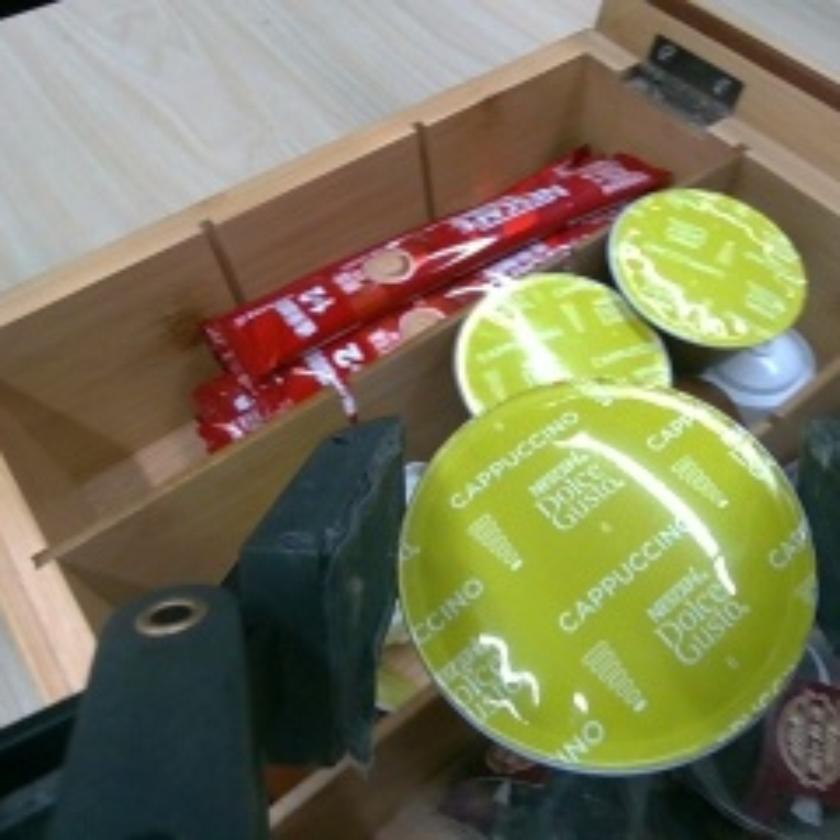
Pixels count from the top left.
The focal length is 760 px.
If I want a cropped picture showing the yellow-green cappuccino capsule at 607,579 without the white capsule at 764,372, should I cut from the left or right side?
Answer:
right
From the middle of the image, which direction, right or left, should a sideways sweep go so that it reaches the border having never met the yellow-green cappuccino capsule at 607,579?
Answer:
left
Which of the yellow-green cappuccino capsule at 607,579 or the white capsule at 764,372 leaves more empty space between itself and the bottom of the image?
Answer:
the white capsule
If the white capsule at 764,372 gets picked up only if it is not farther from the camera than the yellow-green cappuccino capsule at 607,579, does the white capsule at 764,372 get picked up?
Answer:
no
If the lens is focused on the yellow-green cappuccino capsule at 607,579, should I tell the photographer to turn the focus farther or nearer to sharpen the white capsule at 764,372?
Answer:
farther
